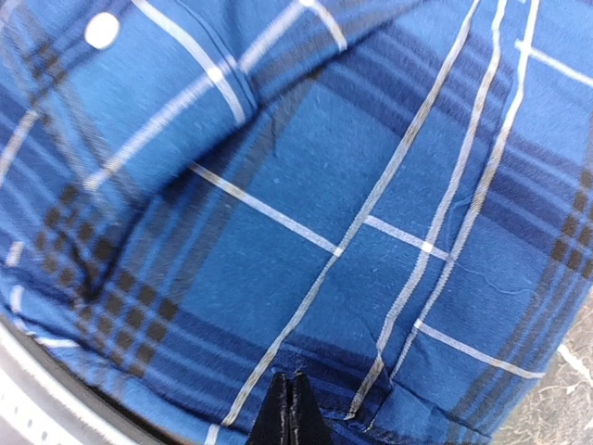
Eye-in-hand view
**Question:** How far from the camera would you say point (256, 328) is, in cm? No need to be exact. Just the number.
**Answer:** 10

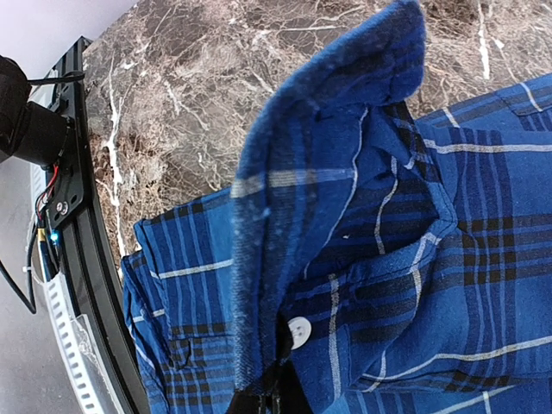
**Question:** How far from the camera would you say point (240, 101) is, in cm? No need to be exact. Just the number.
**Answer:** 21

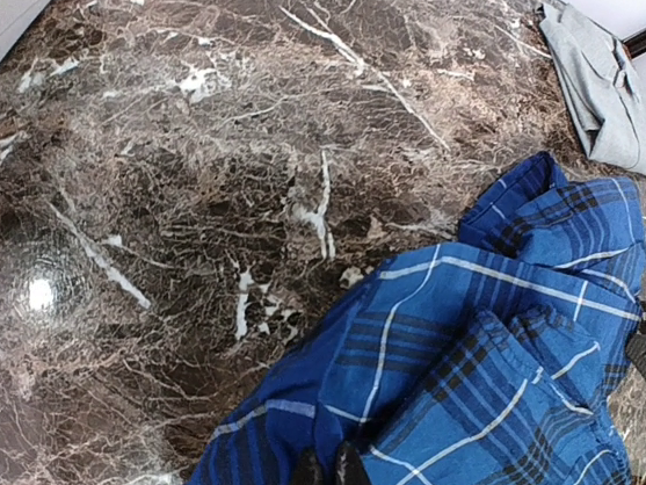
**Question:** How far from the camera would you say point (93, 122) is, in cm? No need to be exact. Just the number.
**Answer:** 21

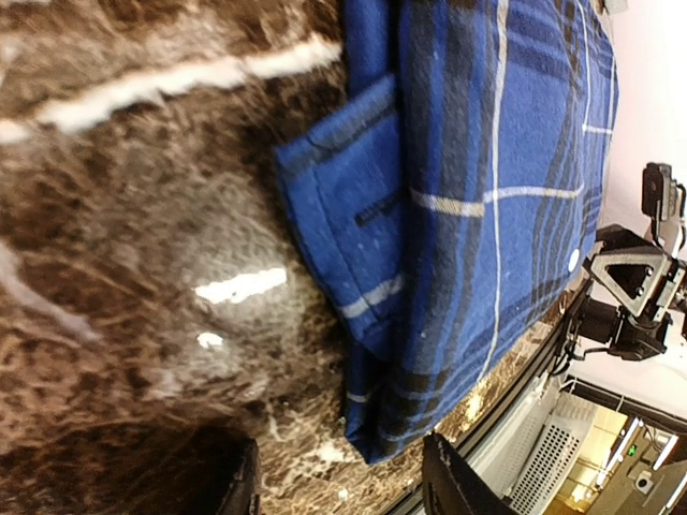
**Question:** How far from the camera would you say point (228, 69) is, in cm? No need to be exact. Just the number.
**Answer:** 6

